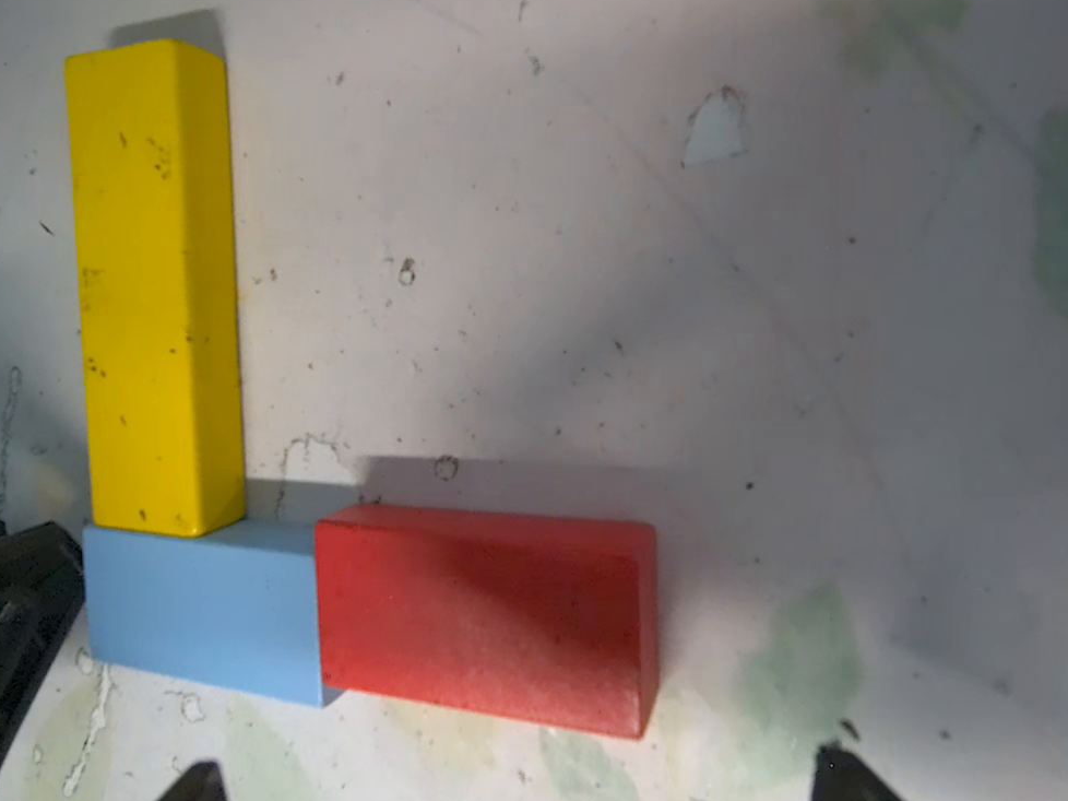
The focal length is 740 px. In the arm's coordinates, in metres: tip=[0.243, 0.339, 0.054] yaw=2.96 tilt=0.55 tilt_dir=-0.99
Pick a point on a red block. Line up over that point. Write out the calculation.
Red block: at (484, 617)
Going straight down, the gripper lands at: (562, 686)
Error right in the picture ≈ -0.013 m
Error up in the picture ≈ 0.009 m
Picture right, in the arm's axes = (cos(yaw), sin(yaw)) = (cos(2.96), sin(2.96)) = (-0.984, 0.181)
Picture up, in the arm's axes = (-sin(yaw), cos(yaw)) = (-0.181, -0.984)
Move = error right * picture right + error up * picture up = -0.013 * (-0.984, 0.181) + 0.009 * (-0.181, -0.984) = (0.011, -0.011) m
Goal = tip + move = (0.243, 0.339) + (0.011, -0.011) = (0.254, 0.328) m
Length of the move = sqrt(0.011^2 + (-0.011)^2) = 0.016 m
Lined up to begin with (within 0.02 m)? 0.016 < 0.02, so yes
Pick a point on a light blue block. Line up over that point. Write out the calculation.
Light blue block: at (198, 617)
Going straight down, the gripper lands at: (562, 686)
Error right in the picture ≈ -0.074 m
Error up in the picture ≈ -0.001 m
Picture right, in the arm's axes = (cos(yaw), sin(yaw)) = (cos(2.96), sin(2.96)) = (-0.984, 0.181)
Picture up, in the arm's axes = (-sin(yaw), cos(yaw)) = (-0.181, -0.984)
Move = error right * picture right + error up * picture up = -0.074 * (-0.984, 0.181) + (-0.001) * (-0.181, -0.984) = (0.073, -0.012) m
Goal = tip + move = (0.243, 0.339) + (0.073, -0.012) = (0.316, 0.327) m
Length of the move = sqrt(0.073^2 + (-0.012)^2) = 0.074 m
Lined up to begin with (within 0.02 m)? 0.074 >= 0.02, so no
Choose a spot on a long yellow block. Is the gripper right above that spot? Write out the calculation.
Long yellow block: at (153, 287)
Going straight down, the gripper lands at: (562, 686)
Error right in the picture ≈ -0.083 m
Error up in the picture ≈ 0.060 m
Picture right, in the arm's axes = (cos(yaw), sin(yaw)) = (cos(2.96), sin(2.96)) = (-0.984, 0.181)
Picture up, in the arm's axes = (-sin(yaw), cos(yaw)) = (-0.181, -0.984)
Move = error right * picture right + error up * picture up = -0.083 * (-0.984, 0.181) + 0.060 * (-0.181, -0.984) = (0.071, -0.074) m
Goal = tip + move = (0.243, 0.339) + (0.071, -0.074) = (0.314, 0.265) m
Length of the move = sqrt(0.071^2 + (-0.074)^2) = 0.103 m
Lined up (within 0.02 m)? 0.103 >= 0.02, so no
